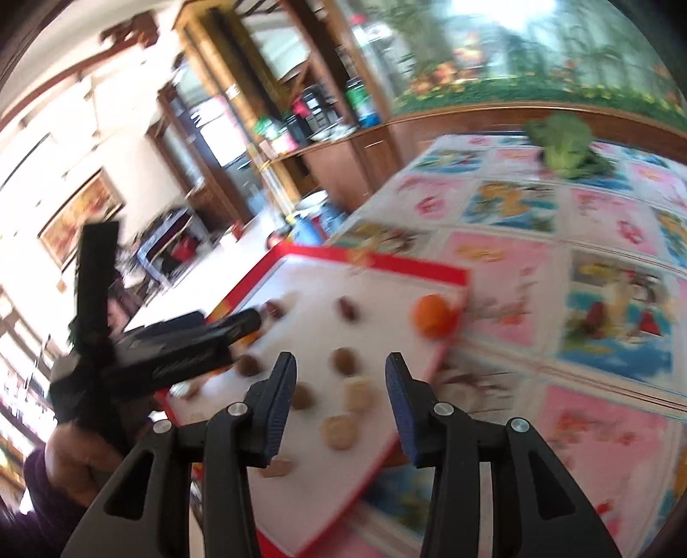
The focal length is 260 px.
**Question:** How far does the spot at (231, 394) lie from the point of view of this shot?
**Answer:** Roughly 235 millimetres

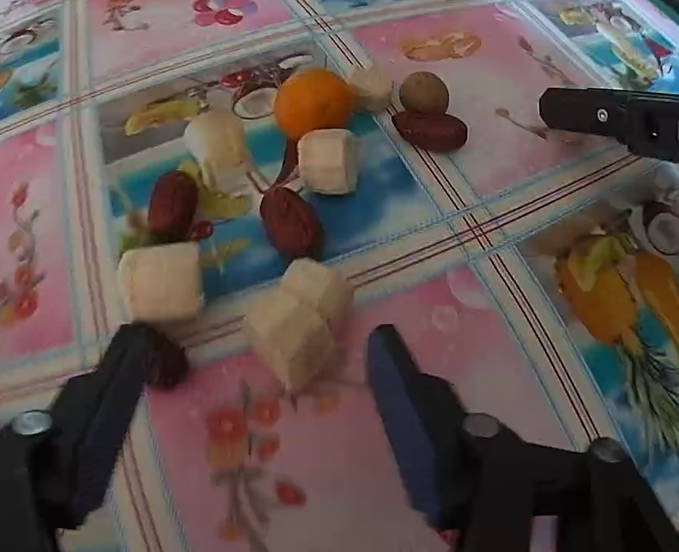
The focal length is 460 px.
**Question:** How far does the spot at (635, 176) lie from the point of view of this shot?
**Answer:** Roughly 198 millimetres

